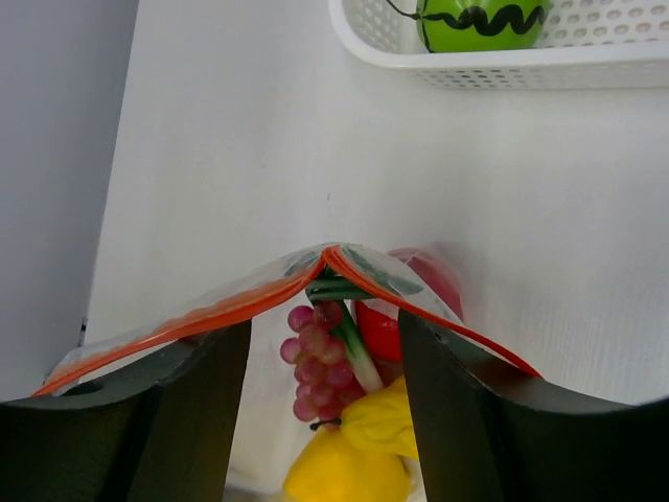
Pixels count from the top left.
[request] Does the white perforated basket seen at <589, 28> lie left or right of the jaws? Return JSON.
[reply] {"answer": "right"}
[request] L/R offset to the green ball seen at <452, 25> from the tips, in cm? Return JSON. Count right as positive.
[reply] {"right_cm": 7.7}
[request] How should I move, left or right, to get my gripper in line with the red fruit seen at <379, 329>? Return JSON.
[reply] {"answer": "right"}
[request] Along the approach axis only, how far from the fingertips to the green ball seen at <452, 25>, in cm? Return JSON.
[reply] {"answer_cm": 19.0}
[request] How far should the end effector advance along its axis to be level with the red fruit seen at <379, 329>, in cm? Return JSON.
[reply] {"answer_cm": 5.2}
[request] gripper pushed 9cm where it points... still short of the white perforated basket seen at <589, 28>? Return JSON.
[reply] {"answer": true}
